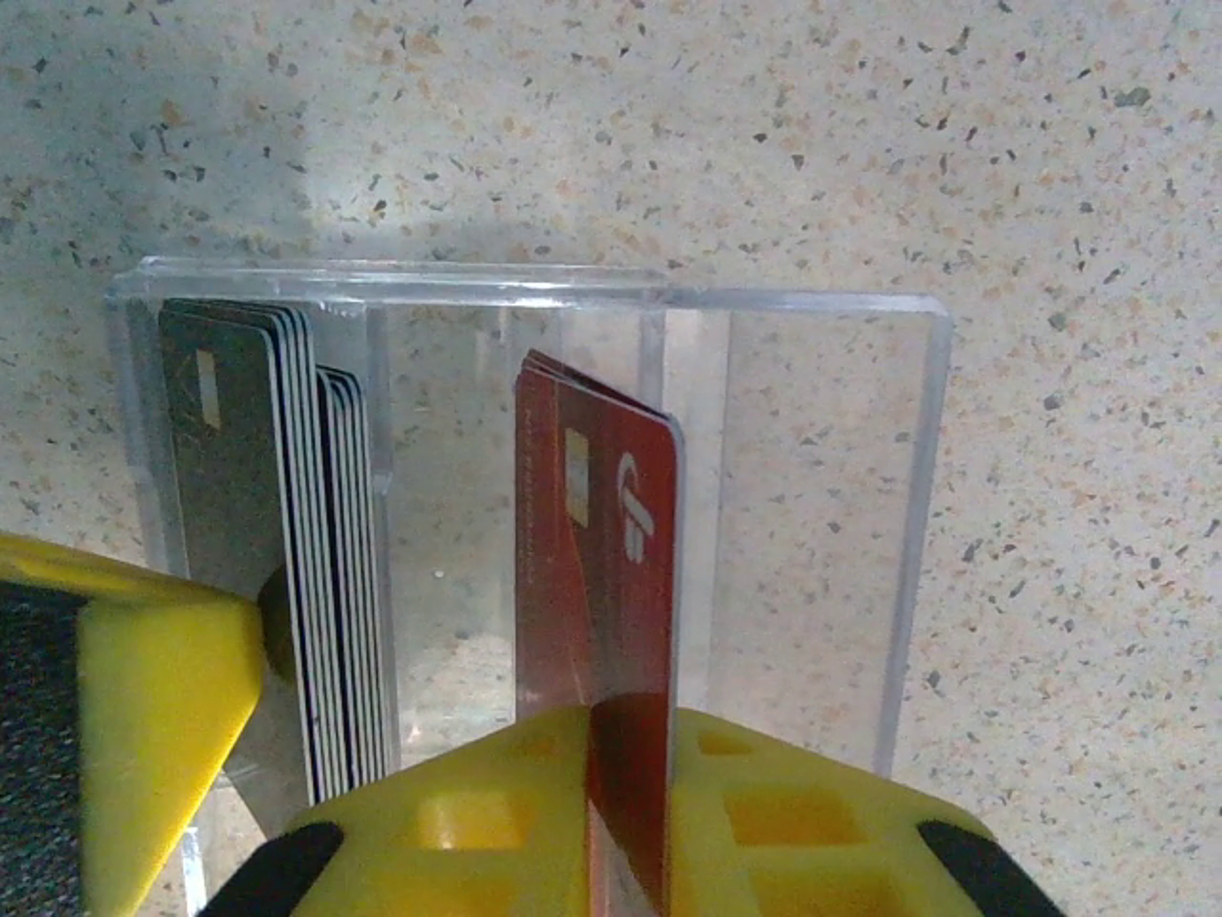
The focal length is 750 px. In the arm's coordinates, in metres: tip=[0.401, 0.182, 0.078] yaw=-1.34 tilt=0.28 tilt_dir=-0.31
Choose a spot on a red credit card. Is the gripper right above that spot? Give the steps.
Red credit card: pixel (596, 453)
Spot straight below the gripper: (624, 744)
Error right in the picture ≈ -0.002 m
Error up in the picture ≈ 0.038 m
Picture right, in the arm's axes = (cos(yaw), sin(yaw)) = (cos(-1.34), sin(-1.34)) = (0.229, -0.973)
Picture up, in the arm's axes = (-sin(yaw), cos(yaw)) = (0.973, 0.229)
Move = error right × picture right + error up × picture up = -0.002 × (0.229, -0.973) + 0.038 × (0.973, 0.229) = (0.037, 0.011) m
New position = tip + move = (0.401, 0.182) + (0.037, 0.011) = (0.438, 0.193) m
Length of the move = √(0.037² + 0.011²) = 0.039 m
Lined up (within 0.02 m)? 0.039 ≥ 0.02, so no
